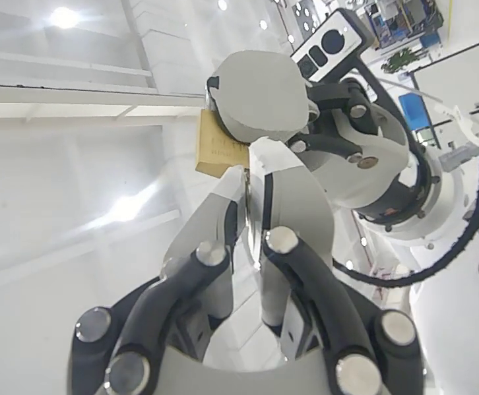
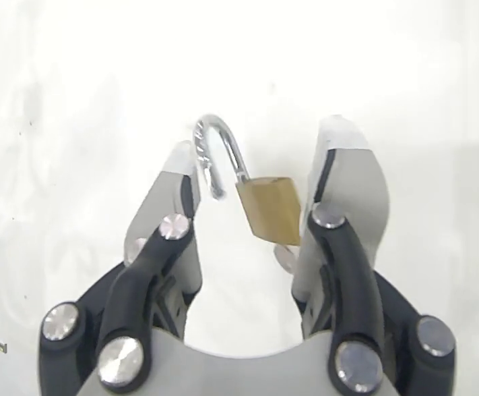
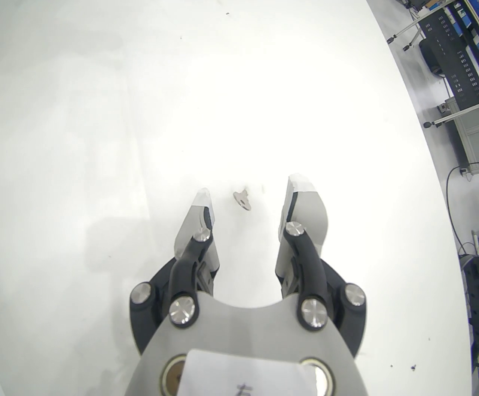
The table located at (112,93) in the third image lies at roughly 0.15 m from the camera.
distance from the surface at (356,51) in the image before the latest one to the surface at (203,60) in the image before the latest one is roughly 0.10 m
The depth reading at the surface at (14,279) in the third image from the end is 2.24 m.
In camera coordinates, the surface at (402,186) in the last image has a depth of 0.26 m.
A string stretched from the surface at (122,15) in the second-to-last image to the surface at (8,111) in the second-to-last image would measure 0.20 m.
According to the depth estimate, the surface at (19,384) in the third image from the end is 2.16 m from the camera.
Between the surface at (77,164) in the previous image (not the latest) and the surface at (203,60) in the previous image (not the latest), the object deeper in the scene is the surface at (77,164) in the previous image (not the latest).
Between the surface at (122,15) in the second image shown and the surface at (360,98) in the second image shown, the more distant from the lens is the surface at (122,15) in the second image shown.
